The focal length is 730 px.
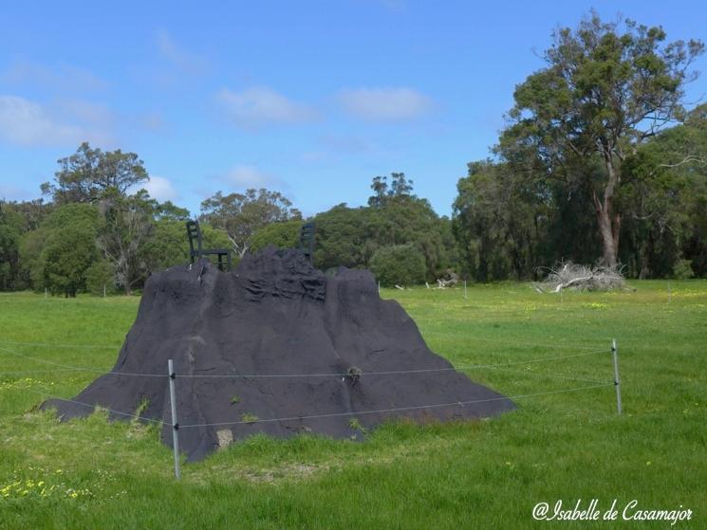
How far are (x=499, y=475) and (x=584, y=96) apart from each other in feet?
171

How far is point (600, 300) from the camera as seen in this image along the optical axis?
41312mm

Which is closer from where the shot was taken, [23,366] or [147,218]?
[23,366]

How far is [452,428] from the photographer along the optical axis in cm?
1069

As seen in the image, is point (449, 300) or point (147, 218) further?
point (147, 218)

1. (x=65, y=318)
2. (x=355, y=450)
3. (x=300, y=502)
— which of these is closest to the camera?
(x=300, y=502)

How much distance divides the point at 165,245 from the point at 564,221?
38.1m

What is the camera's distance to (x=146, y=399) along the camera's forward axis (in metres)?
11.2

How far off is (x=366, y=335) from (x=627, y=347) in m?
10.9

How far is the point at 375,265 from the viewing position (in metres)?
72.4

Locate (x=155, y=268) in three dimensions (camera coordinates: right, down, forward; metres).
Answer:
(-19.82, 0.38, 72.69)

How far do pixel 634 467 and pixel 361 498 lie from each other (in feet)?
10.8

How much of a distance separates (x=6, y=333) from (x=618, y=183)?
151 ft

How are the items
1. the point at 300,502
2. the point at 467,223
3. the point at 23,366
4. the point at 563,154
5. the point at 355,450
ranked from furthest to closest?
the point at 467,223 > the point at 563,154 > the point at 23,366 > the point at 355,450 > the point at 300,502

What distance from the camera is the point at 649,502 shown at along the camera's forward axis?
725 centimetres

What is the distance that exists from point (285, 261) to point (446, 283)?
5467cm

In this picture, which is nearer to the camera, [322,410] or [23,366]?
[322,410]

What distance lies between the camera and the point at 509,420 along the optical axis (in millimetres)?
11320

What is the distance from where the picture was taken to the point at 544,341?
22438mm

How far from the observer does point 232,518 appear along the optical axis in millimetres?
6941

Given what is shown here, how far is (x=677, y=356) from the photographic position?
18219 millimetres

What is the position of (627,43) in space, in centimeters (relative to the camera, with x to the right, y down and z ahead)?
(2071, -1677, 5491)

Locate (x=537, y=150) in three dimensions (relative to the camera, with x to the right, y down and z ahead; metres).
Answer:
(15.08, -9.40, 59.56)
